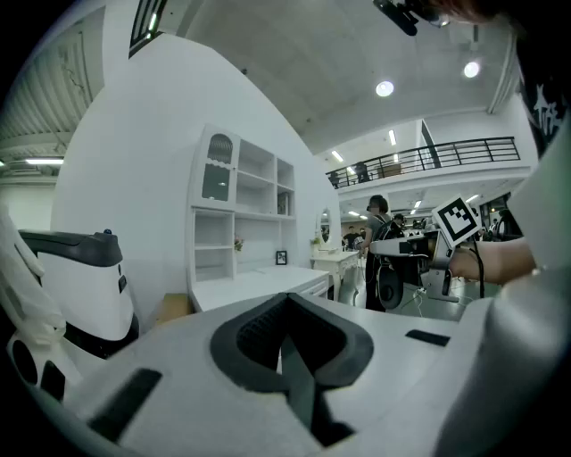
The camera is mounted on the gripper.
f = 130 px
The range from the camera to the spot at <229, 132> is 90 cm.
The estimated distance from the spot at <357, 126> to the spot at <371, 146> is 160 cm.
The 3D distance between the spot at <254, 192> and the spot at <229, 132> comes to 62 cm.
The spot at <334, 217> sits 277 cm from the camera.
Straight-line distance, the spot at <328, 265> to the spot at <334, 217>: 129 cm.
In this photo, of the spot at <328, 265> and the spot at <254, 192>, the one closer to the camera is the spot at <254, 192>.
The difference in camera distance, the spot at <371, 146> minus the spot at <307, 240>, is 341 cm.
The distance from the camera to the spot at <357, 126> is 441 cm.
